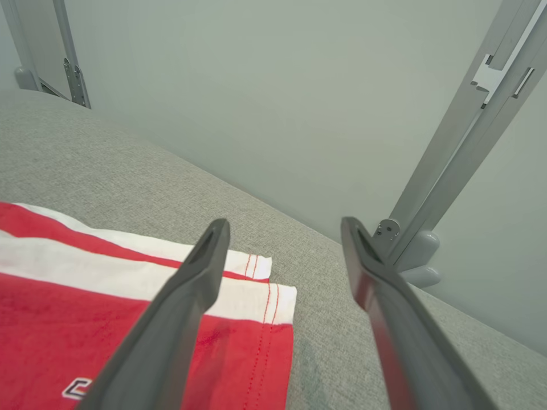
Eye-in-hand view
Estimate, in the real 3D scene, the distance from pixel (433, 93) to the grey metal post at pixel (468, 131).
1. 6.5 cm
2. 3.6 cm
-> 1
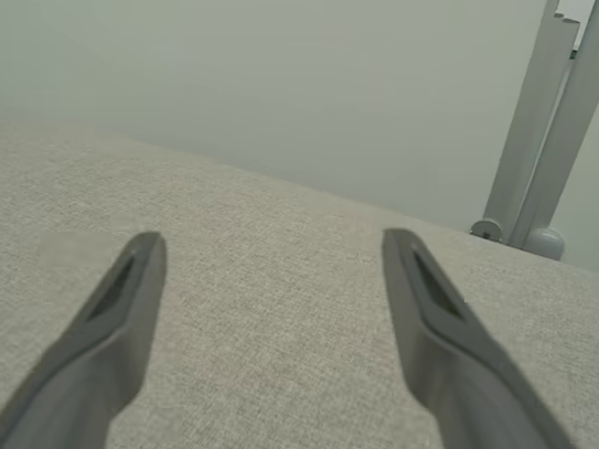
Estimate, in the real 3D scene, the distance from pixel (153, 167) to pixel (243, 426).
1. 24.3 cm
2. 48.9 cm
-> 1
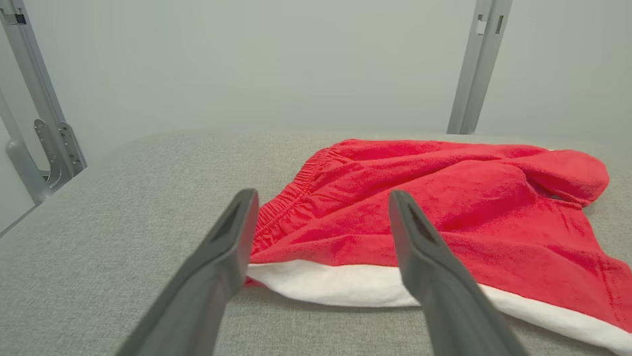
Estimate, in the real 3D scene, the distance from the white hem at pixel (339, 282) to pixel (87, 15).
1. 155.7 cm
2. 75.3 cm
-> 2
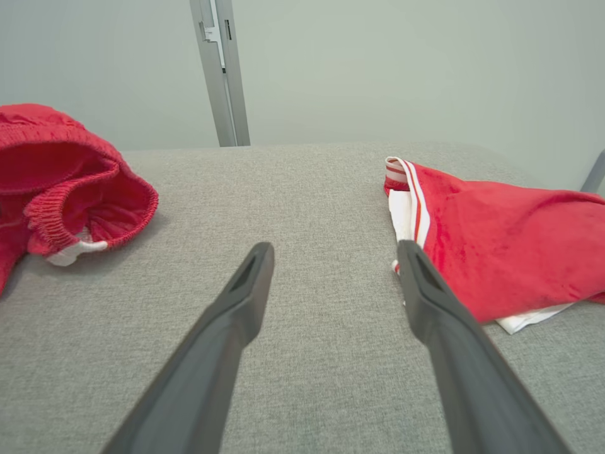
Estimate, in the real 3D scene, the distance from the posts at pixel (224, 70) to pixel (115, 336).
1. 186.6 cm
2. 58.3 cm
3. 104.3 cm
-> 2
